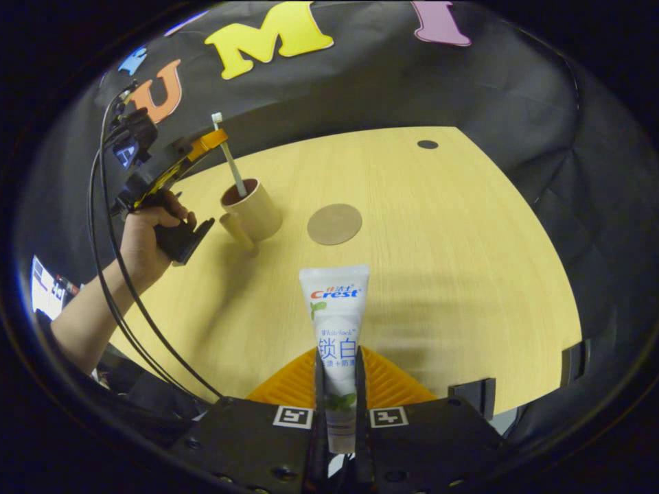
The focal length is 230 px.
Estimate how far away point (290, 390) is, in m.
0.09
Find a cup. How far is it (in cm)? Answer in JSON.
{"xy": [256, 218], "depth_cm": 34.8}
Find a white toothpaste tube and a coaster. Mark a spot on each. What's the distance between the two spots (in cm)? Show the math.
White toothpaste tube: at (335, 285), depth ≈ 14.1 cm
Coaster: at (335, 221), depth ≈ 37.3 cm
Offset across the image ≈ 10.1 cm
Depth offset = 37.3 - 14.1 = 23.2 cm
Straight-line distance = sqrt(offset across the image^2 + depth offset^2) = sqrt(10.1^2 + 23.2^2) = 25.3 cm
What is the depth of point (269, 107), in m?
0.49
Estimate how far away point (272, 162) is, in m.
0.56
